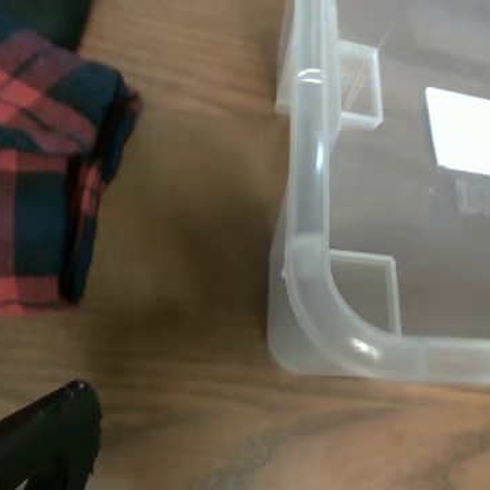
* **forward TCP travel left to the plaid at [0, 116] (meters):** 0.128
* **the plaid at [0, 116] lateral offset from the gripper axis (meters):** 0.133 left
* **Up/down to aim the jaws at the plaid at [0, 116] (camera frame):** up
